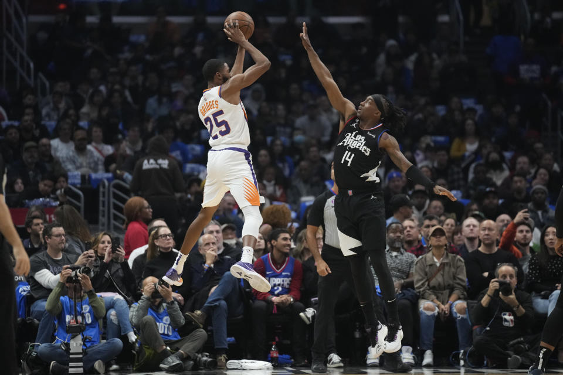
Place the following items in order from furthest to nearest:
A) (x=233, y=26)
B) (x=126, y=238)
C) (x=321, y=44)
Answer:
(x=321, y=44) > (x=126, y=238) > (x=233, y=26)

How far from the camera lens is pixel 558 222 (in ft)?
48.1

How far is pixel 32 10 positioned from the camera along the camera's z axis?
42.4 m

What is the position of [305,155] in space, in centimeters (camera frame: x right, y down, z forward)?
(45, -61, 3130)

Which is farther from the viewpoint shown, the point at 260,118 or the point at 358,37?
the point at 358,37

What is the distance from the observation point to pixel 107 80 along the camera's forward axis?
36406 millimetres

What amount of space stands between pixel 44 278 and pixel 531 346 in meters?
5.81

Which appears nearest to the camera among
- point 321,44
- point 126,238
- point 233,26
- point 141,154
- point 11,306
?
point 11,306

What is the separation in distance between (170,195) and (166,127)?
22.4 feet

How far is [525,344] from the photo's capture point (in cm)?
1937

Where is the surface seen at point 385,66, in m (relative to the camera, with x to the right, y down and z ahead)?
(2.54, -2.95, 40.25)

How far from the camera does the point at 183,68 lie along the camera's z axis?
38312mm

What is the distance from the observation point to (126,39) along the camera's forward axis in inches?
1580

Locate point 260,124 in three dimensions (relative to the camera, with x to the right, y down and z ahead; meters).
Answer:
(-0.44, -1.30, 34.03)

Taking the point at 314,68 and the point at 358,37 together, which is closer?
the point at 314,68

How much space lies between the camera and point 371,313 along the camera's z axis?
16172 mm

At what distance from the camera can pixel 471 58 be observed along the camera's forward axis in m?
42.7

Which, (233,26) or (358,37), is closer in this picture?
(233,26)

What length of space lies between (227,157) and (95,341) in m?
3.58

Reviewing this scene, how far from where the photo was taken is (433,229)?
67.2 ft

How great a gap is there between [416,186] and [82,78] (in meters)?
10.9

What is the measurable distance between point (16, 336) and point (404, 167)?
610 cm

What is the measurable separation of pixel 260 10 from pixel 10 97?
10.9 metres
